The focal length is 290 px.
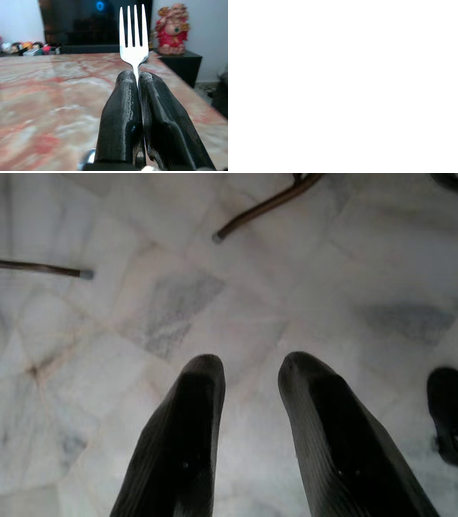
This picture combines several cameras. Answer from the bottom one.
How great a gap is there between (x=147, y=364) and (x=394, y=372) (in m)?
0.584

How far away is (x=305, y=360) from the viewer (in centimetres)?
8.8

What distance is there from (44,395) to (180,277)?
52.4cm

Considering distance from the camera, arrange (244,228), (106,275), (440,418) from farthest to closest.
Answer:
(106,275) → (244,228) → (440,418)

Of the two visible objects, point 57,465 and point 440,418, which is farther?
point 57,465

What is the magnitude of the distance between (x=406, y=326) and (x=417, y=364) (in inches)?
3.30

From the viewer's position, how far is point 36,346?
848 mm

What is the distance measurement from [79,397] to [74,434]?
0.345 ft

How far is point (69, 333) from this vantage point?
82.8cm

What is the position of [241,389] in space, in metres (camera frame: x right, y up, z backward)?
(0.026, -0.107, -0.690)

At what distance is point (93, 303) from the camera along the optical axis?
816mm

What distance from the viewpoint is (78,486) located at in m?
0.805

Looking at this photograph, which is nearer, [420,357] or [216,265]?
[420,357]

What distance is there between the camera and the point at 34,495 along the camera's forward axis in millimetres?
837

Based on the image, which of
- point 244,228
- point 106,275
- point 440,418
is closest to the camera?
point 440,418

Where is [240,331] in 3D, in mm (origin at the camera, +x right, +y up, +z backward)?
(21, 30, -698)

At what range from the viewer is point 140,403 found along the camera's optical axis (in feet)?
2.498

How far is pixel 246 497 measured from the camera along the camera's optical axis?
678 millimetres

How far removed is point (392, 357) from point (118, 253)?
2.437 ft

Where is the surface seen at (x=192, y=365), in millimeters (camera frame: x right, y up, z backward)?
(-12, -7, -93)

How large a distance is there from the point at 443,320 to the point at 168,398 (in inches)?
27.94

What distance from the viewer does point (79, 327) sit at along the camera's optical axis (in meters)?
0.822

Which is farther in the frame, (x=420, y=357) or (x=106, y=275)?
(x=106, y=275)
